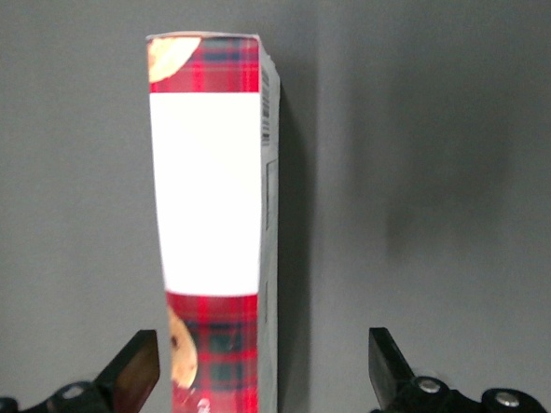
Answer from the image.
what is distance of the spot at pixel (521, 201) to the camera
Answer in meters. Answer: Maybe 0.191 m.
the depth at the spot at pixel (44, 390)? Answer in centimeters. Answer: That's 25.4 cm.
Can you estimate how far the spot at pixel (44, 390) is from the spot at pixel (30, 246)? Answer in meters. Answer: My estimate is 0.104 m.
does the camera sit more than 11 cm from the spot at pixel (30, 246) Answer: yes
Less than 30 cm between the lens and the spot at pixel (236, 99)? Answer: yes
